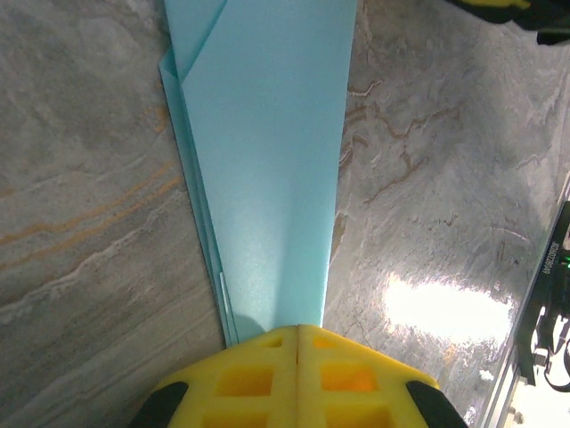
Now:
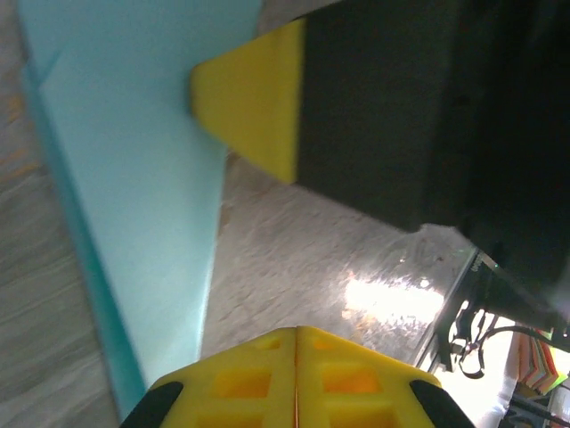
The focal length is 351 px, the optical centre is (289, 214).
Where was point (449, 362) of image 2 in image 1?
[531, 375]
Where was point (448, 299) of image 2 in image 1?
[523, 306]
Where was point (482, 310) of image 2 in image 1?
[560, 316]
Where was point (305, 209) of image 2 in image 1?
[406, 214]
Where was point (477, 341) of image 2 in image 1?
[558, 350]
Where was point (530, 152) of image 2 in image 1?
out of view
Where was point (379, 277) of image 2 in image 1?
[467, 284]
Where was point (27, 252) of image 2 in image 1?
[172, 277]
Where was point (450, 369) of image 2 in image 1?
[532, 382]
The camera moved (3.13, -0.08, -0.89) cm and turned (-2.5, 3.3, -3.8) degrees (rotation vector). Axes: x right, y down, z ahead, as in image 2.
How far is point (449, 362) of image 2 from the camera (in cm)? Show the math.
Same point in image 1: (531, 375)
Lens distortion: small
Without the rotation = (531, 375) rotated by (2.5, -3.3, 3.8) degrees = (488, 366)
Shift in x = 488 - 449 = 39 px
Pixels from centre = 488 - 289 = 199 px
Depth = (focal length · move right - pixels from centre · move ahead) / shift = (351 · 3.13 - 199 · (-0.89)) / 39 = (1098.63 - (-177.11)) / 39 = 1275.74 / 39 = 32.7 cm
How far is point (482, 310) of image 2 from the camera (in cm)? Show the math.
Same point in image 1: (560, 316)
Lens distortion: small
Without the rotation = (560, 316) rotated by (2.5, -3.3, 3.8) degrees = (520, 312)
Shift in x = 520 - 482 = 38 px
Pixels from centre = 520 - 289 = 231 px
Depth = (focal length · move right - pixels from centre · move ahead) / shift = (351 · 3.13 - 231 · (-0.89)) / 38 = (1098.63 - (-205.59)) / 38 = 1304.22 / 38 = 34.3 cm
